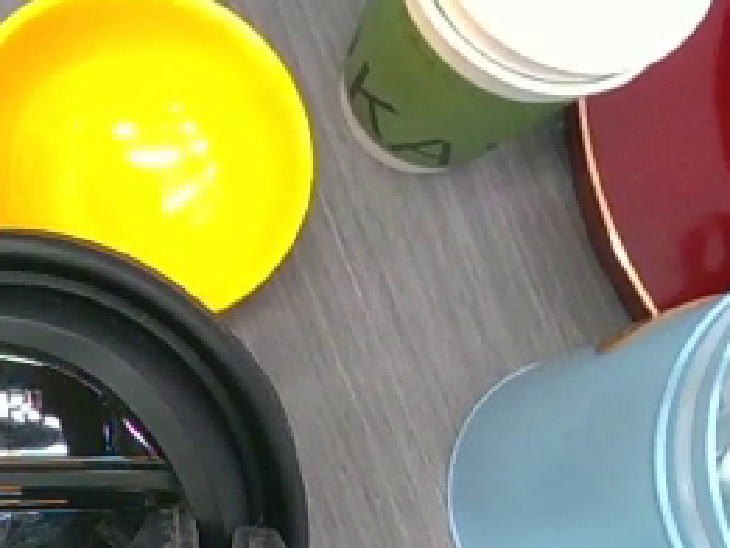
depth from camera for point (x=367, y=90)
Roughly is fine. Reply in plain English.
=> About 39 centimetres.
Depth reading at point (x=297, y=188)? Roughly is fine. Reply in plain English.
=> Estimated at 35 centimetres.
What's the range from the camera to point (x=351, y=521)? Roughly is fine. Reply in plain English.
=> 39 centimetres, roughly.
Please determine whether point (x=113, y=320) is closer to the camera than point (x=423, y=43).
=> yes
